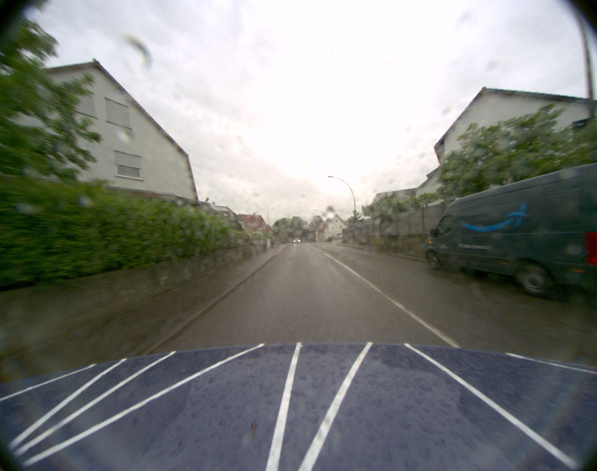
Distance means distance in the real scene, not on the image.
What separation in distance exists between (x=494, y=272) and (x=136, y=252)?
8889 millimetres

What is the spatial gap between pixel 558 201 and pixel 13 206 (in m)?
8.88

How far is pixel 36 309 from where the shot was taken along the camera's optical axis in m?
3.07

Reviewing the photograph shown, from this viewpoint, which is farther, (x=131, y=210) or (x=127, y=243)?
(x=131, y=210)

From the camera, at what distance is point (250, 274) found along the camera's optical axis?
887cm

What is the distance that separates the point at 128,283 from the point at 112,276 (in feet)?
1.43

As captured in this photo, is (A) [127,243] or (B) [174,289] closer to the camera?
(A) [127,243]

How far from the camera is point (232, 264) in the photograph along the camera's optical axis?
11.7m

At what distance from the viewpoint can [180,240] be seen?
6409mm

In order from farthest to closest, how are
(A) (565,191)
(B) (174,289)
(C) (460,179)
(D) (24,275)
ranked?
(C) (460,179)
(B) (174,289)
(A) (565,191)
(D) (24,275)

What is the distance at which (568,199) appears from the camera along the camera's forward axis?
3960 millimetres

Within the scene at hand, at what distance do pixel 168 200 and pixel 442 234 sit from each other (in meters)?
12.0

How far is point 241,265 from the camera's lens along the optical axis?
1198cm

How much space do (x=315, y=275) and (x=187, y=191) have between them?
35.4 ft

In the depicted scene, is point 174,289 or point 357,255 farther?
point 357,255

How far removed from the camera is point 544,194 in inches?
169

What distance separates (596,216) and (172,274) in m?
9.36

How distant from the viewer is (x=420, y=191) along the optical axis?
74.5ft

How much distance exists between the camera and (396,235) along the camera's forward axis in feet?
60.3

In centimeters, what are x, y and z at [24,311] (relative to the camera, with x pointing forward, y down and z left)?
(292, 103, 384)

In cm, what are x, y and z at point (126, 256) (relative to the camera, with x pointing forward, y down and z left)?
(456, 41, 377)

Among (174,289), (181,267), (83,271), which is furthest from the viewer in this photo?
(181,267)

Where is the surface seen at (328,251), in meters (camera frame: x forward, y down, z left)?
(21.23, 1.37, -2.91)
